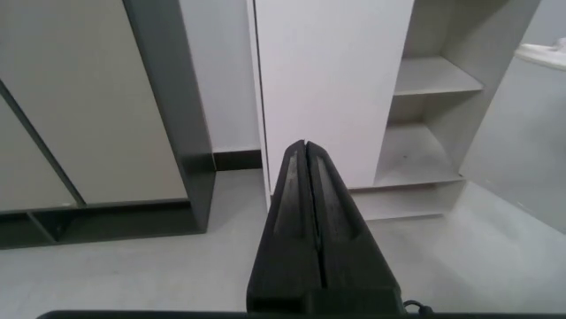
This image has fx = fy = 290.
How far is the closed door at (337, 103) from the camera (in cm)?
57.6
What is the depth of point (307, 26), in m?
0.48
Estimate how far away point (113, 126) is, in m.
0.57
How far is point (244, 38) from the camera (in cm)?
73.8
